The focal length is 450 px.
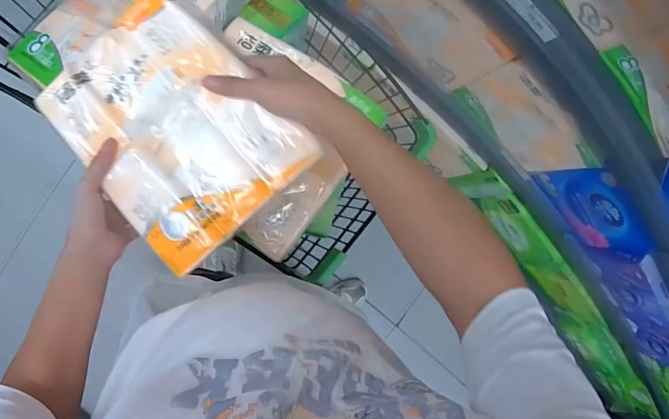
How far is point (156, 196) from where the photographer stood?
428mm

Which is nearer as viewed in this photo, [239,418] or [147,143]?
[239,418]

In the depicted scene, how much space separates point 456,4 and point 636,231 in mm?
592

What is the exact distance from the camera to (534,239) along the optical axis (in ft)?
4.183

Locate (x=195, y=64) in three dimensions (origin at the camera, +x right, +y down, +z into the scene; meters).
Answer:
(-0.138, -0.156, 0.437)

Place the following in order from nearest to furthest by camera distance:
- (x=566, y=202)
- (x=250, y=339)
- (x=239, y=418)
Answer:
(x=239, y=418) < (x=250, y=339) < (x=566, y=202)

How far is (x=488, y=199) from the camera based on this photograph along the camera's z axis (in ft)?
4.177

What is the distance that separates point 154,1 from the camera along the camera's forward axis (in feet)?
1.436

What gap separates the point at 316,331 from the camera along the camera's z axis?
34.7 cm

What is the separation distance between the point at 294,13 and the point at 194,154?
396 mm

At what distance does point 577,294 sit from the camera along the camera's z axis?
131.0 centimetres

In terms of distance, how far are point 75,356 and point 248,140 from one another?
0.273 metres

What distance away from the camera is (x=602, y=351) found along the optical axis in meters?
1.420

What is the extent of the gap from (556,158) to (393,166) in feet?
2.213

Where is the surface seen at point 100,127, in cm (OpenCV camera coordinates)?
(-24.3, -9.4, 42.3)

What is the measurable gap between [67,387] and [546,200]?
109.2 centimetres

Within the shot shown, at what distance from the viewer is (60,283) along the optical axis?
36.2 centimetres

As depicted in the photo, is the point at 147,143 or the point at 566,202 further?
the point at 566,202

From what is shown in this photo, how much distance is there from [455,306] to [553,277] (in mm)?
1210

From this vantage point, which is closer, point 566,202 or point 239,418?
point 239,418

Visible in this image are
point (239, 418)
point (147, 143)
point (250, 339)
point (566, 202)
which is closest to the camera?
point (239, 418)

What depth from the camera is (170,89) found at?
0.433 m

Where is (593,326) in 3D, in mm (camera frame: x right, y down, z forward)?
(956, 361, 1367)
